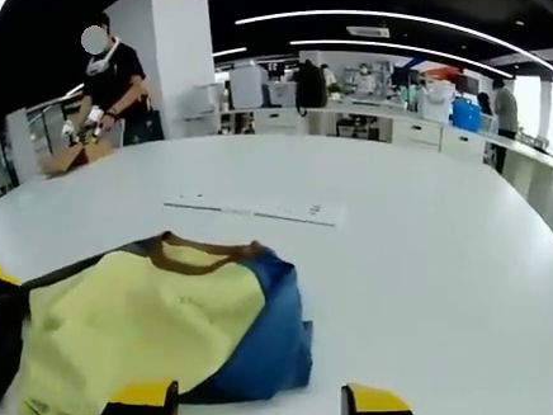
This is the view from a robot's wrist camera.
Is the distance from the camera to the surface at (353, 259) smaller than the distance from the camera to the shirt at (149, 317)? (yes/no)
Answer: no
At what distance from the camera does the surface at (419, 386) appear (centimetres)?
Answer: 13.6
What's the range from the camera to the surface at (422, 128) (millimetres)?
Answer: 1835
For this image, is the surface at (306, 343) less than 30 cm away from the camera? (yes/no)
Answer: yes
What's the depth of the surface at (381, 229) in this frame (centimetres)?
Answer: 32.9
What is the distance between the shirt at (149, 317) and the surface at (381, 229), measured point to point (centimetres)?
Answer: 28.6
